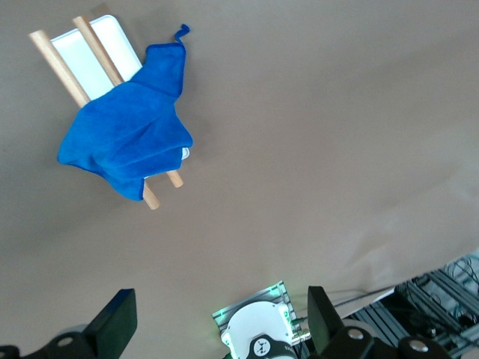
Distance, please: fingertips to the towel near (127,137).
Options: 10.3 inches | 6.6 inches
10.3 inches
